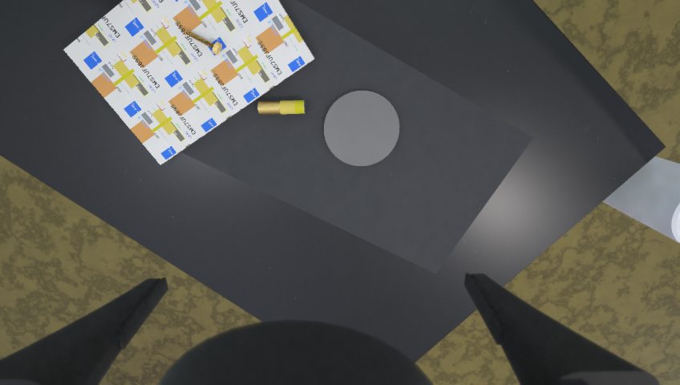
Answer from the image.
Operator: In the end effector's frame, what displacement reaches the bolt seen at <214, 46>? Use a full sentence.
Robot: In gripper coordinates, the offset from the fingertips to the bolt seen at <214, 46> is 11.5 centimeters left, 8.6 centimeters up and 27.2 centimeters forward.
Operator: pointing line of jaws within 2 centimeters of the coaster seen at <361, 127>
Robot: No
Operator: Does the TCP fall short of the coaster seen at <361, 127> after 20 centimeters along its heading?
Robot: Yes
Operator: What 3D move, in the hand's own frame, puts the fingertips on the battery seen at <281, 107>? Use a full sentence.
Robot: The TCP reaches the battery seen at <281, 107> after a tool-frame translation of 5.4 centimeters left, 2.6 centimeters up and 28.1 centimeters forward.
